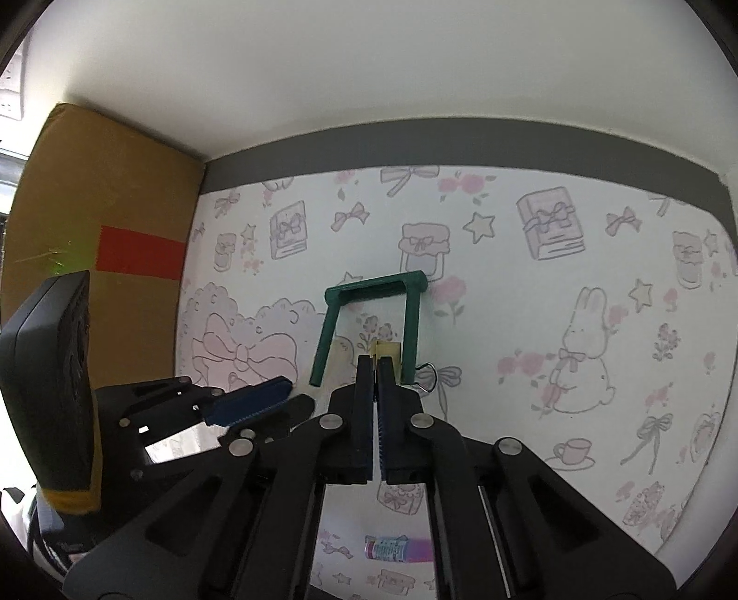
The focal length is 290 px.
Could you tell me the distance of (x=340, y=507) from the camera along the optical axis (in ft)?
0.56

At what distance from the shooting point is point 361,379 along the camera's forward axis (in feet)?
0.34

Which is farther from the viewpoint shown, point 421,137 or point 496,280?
point 421,137

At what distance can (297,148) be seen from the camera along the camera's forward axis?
0.21m

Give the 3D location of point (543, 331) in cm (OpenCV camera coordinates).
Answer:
(9.4, 1.7, 13.2)

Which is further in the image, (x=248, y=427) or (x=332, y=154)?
(x=332, y=154)

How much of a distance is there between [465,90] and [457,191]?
0.07 metres

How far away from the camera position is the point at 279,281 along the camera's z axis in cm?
20.6

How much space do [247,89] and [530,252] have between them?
219 mm

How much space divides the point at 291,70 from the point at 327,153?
2.95 inches

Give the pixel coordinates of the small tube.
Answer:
(392, 549)

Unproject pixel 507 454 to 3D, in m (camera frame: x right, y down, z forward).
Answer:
(0.037, 0.041, 0.062)

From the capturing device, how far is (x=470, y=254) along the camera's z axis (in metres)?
0.15

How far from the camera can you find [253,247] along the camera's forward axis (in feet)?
0.73

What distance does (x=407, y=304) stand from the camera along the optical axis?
15.4cm

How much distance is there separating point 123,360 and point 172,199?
0.581 feet

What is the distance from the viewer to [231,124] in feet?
0.66

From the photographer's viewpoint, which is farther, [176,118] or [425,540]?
[176,118]
